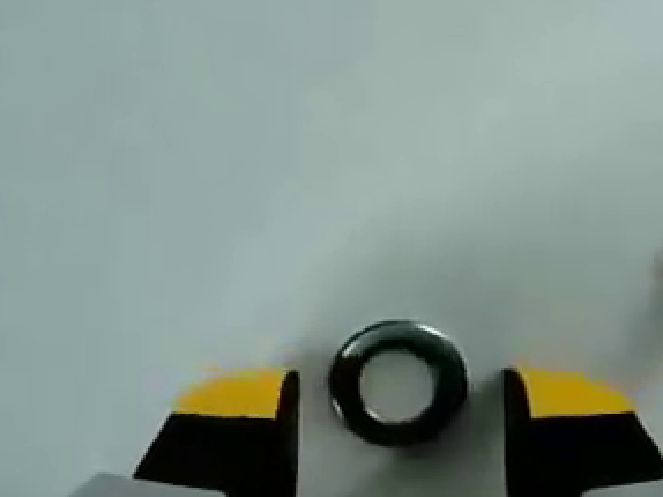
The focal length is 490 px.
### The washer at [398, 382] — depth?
13.2 cm.

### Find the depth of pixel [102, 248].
14.9 cm.

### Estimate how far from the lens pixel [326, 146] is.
14.0 cm.

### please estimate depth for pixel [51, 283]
15.1 cm.

